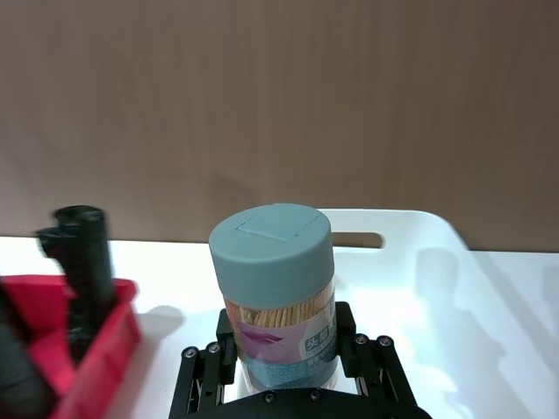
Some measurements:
Compared with the spot at x=296, y=176, is the spot at x=267, y=347 closer to the camera?
Answer:
yep
What's the length of the vector from the spot at x=555, y=149 to the spot at x=267, y=347 (meters)? Reply in plain English.
Answer:
They're about 0.450 metres apart.
Distance between the spot at x=548, y=276 and the spot at x=79, y=100 please
(in meters) Reply in plain English.
Answer:
Looks like 0.642 metres.
Is the camera more than 0.8 metres away from the spot at x=79, y=100?
Answer:
nope
